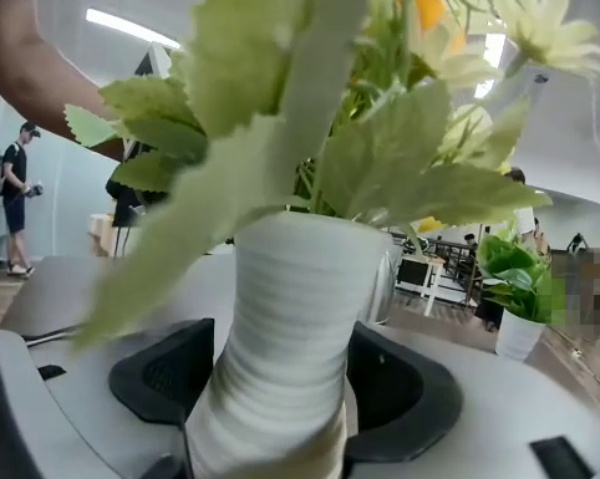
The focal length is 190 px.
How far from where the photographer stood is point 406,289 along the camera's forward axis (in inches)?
121.26

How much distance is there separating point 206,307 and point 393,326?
42.5 cm

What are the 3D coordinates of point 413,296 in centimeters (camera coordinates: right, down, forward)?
(185.9, 92.4, 282.3)

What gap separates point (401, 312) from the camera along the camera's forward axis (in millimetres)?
494

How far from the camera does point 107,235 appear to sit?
4.374ft

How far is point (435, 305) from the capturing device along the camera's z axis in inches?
98.94

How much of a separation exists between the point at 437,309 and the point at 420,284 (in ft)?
2.06

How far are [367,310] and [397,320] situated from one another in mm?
152

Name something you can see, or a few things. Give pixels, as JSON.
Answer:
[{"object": "vase", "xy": [284, 314]}]

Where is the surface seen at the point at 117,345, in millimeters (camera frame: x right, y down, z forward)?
(-246, 152, 170)

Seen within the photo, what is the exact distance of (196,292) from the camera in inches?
15.68

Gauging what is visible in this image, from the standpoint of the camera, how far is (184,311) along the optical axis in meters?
0.31

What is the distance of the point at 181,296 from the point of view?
0.36 m

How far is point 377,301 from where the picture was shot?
36.5cm
